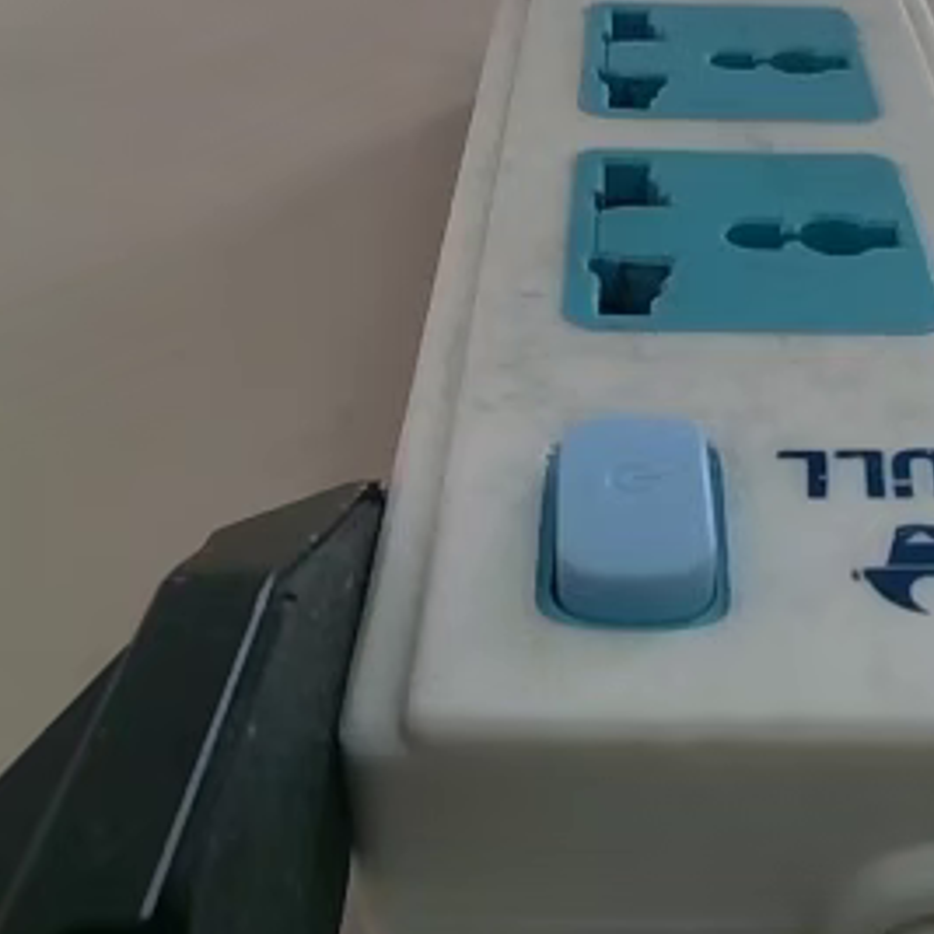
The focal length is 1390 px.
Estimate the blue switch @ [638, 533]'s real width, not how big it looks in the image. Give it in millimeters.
11 millimeters.
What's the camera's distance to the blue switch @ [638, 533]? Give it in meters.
0.090 meters.
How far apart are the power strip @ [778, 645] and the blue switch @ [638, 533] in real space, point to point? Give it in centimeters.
1.2 centimeters.
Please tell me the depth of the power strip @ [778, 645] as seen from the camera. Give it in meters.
0.086 meters.
